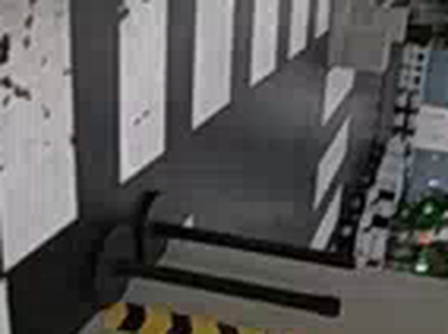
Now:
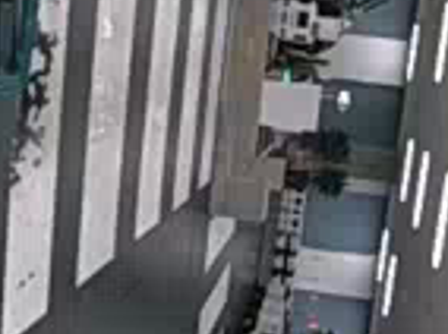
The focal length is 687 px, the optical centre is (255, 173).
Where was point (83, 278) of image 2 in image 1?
[199, 121]
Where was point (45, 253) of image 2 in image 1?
[160, 93]
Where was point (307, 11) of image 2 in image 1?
out of view
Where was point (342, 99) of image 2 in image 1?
out of view
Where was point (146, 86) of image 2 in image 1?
out of view
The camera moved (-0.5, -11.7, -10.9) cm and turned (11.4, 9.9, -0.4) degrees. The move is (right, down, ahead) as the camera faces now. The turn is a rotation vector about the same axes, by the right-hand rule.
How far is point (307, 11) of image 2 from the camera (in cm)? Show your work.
Match in image 1: out of view, so can't triangulate
Depth by eye ≈ 901.0 cm
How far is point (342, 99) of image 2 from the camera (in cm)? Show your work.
Match in image 1: out of view, so can't triangulate
Depth by eye ≈ 1291.9 cm
